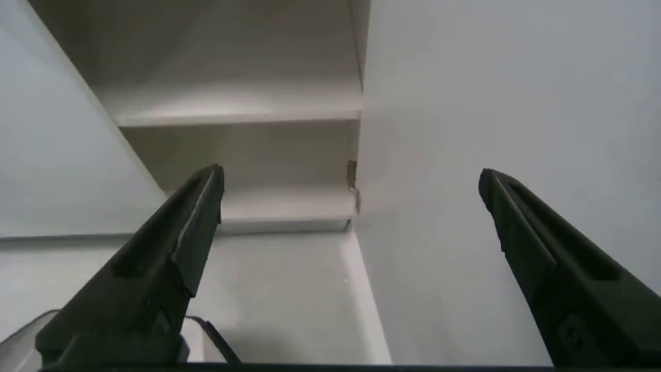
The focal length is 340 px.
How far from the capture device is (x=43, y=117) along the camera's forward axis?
0.505 metres

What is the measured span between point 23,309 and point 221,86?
0.667 m

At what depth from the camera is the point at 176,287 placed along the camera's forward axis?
89mm

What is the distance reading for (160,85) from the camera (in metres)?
0.550

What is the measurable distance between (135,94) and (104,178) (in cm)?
20.3

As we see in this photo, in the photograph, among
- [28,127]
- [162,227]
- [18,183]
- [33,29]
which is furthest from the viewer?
[18,183]

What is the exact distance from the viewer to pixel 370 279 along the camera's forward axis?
2.292 feet

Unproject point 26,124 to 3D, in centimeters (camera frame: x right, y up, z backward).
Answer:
(-46.0, 9.0, -51.5)

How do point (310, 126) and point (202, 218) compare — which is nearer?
point (202, 218)

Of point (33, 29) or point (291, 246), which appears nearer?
point (33, 29)

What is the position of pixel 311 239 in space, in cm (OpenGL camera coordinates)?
(-3.8, -12.9, -79.1)

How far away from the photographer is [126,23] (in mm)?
637

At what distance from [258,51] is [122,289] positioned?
58.9cm

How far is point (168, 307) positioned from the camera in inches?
3.32

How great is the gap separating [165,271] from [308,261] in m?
0.693

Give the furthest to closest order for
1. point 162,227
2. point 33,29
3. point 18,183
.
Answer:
1. point 18,183
2. point 33,29
3. point 162,227

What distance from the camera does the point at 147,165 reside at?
0.667 meters

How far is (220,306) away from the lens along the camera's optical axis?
2.324 ft

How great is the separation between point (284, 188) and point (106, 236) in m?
0.454

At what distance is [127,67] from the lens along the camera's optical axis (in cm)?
57.3

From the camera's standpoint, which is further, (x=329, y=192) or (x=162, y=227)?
(x=329, y=192)

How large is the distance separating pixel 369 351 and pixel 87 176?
629 mm

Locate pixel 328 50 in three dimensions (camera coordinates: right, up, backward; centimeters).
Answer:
(0.2, 23.6, -59.6)
